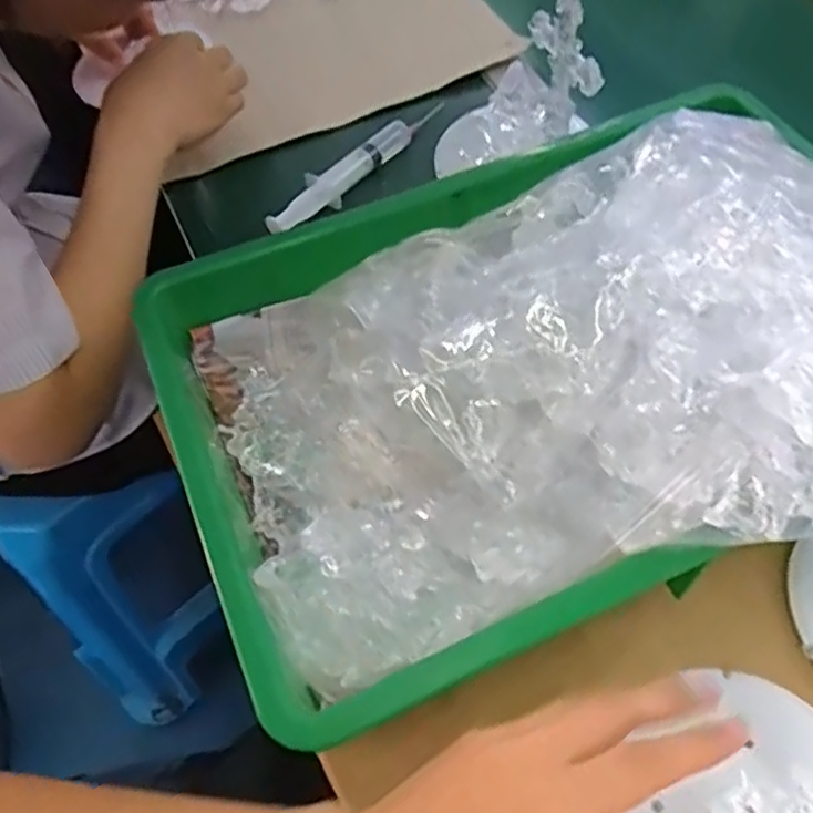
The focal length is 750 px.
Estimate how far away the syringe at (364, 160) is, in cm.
58.0
